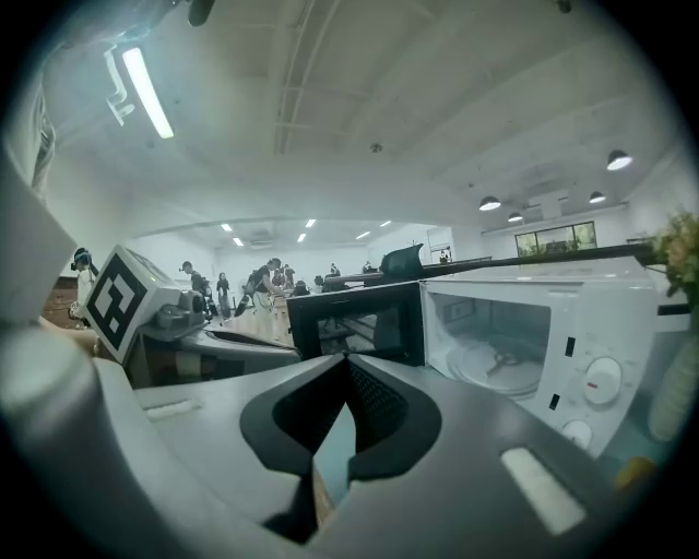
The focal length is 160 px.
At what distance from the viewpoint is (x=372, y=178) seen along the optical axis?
2.620 meters

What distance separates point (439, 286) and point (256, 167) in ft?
9.614

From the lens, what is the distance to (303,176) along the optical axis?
2388mm

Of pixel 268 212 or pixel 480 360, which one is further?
pixel 268 212

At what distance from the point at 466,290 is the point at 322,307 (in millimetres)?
315

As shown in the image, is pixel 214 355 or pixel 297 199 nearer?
pixel 214 355

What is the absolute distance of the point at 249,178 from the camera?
2.199m

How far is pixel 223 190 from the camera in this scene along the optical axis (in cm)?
218.0

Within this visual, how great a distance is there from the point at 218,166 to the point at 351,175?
2137 millimetres

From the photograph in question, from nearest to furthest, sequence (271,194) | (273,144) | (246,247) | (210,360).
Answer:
(210,360) → (273,144) → (271,194) → (246,247)

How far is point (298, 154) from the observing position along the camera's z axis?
2.137 metres

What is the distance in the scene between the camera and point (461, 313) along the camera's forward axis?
1.406ft

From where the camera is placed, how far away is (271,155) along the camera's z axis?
205.2 cm

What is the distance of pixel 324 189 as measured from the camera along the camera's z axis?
262.1 cm

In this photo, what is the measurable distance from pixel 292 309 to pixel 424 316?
33.6cm

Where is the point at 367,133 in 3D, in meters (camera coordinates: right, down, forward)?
(0.310, -2.069, 1.992)

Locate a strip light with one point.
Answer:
(149, 93)

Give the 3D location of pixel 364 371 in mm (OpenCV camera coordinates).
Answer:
(10, 53, 83)
